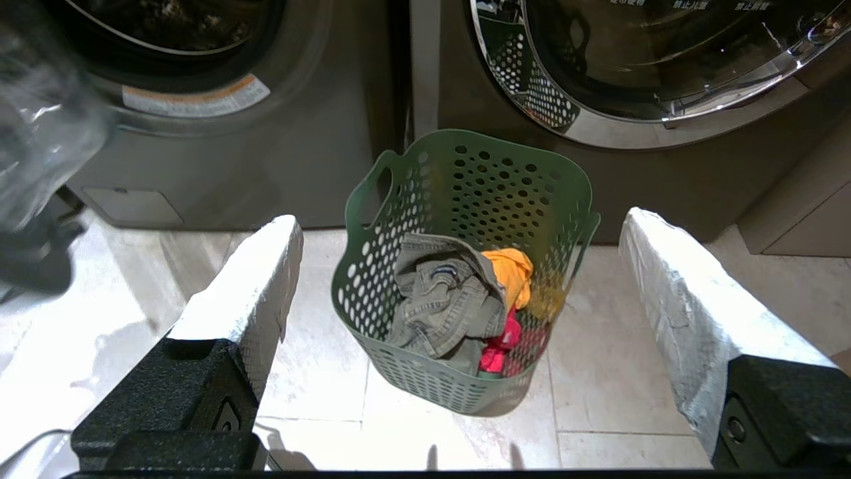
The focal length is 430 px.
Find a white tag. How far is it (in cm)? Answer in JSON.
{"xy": [220, 102], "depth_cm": 71.0}
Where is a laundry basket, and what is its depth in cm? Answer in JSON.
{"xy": [492, 191], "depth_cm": 77.9}
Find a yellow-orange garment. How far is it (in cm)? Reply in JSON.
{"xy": [512, 263], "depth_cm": 80.7}
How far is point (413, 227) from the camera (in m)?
0.773
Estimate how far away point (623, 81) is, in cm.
62.4
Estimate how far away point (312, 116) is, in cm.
71.0
